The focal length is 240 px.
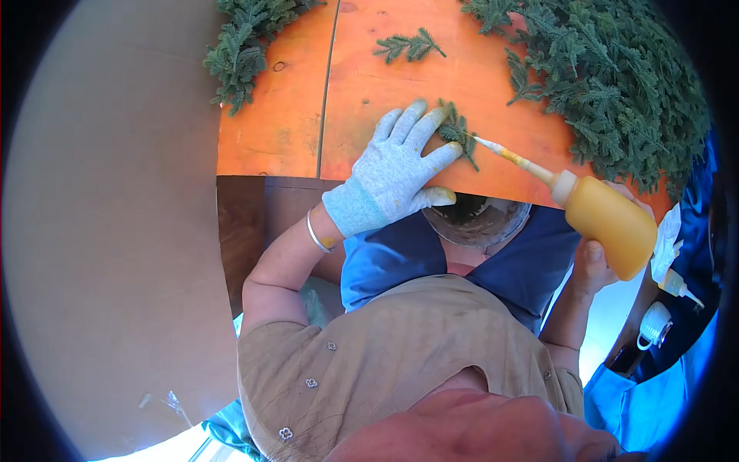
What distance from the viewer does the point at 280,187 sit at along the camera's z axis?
853 millimetres

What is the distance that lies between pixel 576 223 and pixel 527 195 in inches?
5.43

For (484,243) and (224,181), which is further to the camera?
(224,181)

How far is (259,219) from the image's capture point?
72.9cm

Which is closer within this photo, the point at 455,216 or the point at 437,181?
the point at 437,181

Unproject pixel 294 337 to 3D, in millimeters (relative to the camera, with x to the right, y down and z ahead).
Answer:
(-77, 121, 230)

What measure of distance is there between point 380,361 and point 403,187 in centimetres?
17.9

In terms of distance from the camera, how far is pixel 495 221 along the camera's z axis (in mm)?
550

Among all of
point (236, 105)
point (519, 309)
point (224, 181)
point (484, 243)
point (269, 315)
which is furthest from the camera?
point (224, 181)

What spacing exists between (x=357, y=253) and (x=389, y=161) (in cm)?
26.0

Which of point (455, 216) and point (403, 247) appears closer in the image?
point (403, 247)

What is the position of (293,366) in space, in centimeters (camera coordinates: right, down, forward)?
(-6.9, 13.5, 19.2)

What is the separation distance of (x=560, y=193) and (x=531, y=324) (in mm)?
381

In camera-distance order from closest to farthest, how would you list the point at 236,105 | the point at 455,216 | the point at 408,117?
the point at 408,117, the point at 236,105, the point at 455,216

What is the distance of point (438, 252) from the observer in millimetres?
485

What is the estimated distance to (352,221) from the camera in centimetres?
25.5

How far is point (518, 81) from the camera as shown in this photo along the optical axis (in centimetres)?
20.6

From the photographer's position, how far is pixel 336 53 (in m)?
0.261

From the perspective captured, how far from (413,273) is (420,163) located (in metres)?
0.248

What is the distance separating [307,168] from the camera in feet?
0.992

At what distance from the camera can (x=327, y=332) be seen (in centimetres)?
25.2

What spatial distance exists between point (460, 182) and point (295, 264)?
23.1 cm

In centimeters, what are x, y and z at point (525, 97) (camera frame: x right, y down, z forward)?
(19.6, -15.7, 21.2)
